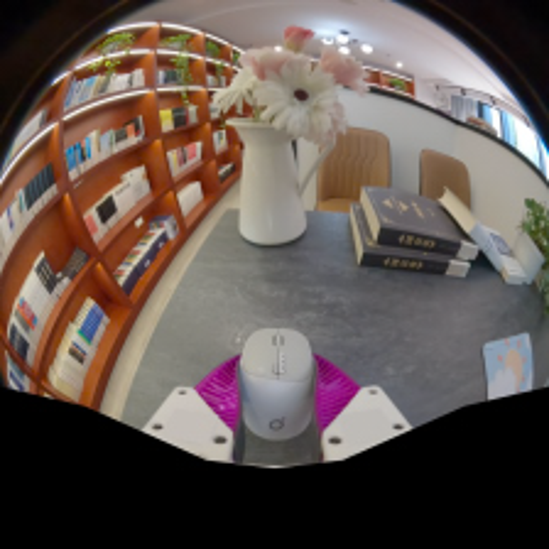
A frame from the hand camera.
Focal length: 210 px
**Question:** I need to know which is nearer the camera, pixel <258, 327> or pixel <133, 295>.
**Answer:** pixel <258, 327>

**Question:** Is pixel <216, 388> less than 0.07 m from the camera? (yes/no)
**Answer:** no

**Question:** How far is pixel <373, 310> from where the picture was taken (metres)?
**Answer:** 0.262 m

